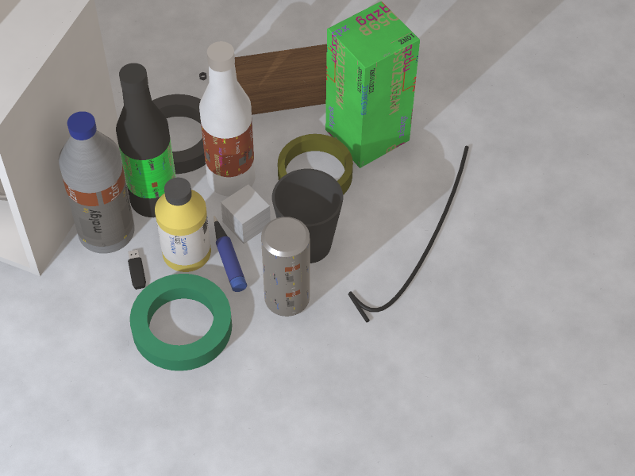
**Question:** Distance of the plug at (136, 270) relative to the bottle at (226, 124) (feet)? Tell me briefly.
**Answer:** approx 0.7 feet

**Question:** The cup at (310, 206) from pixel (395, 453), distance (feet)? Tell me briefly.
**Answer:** About 1.0 feet, straight-line.

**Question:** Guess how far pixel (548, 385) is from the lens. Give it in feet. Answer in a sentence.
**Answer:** It's about 4.7 feet away.

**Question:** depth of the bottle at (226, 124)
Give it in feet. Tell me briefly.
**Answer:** Around 4.8 feet.

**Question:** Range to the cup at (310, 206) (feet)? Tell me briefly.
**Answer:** Close to 5.0 feet.

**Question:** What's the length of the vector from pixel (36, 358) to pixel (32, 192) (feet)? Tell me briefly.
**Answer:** About 0.6 feet.

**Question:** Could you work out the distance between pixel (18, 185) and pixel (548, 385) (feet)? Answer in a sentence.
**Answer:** They're about 2.1 feet apart.

